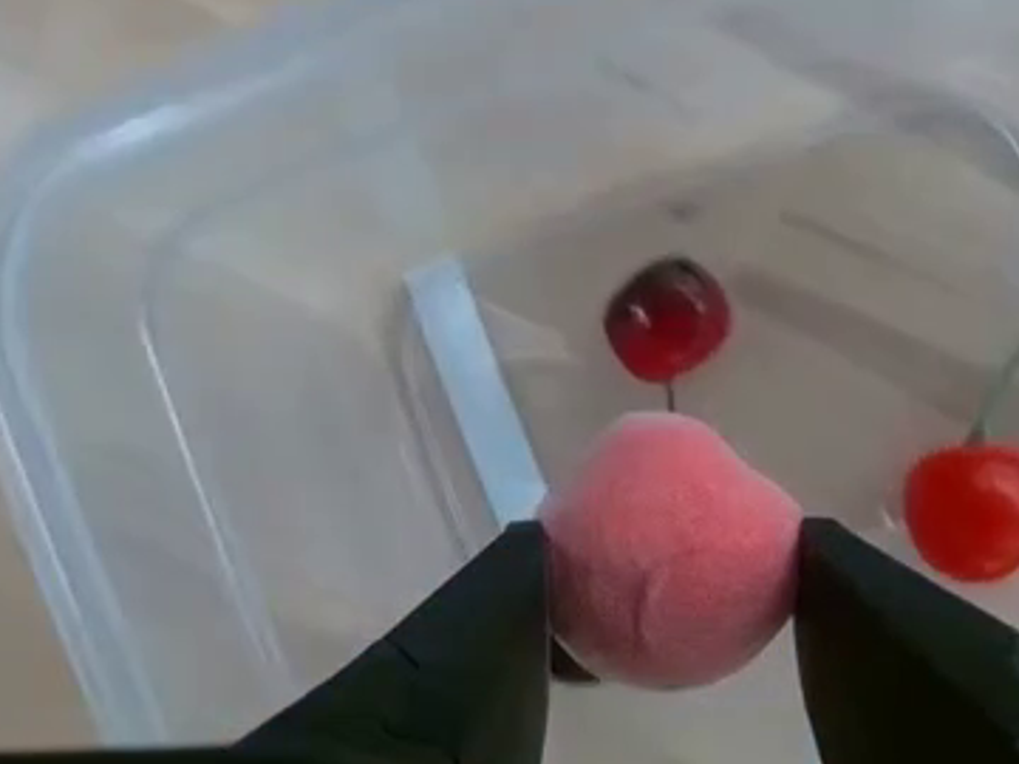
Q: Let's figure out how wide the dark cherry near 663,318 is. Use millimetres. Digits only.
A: 24
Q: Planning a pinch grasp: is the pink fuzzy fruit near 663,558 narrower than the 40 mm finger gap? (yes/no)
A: Yes
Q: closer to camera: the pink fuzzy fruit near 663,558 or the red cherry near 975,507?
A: pink fuzzy fruit
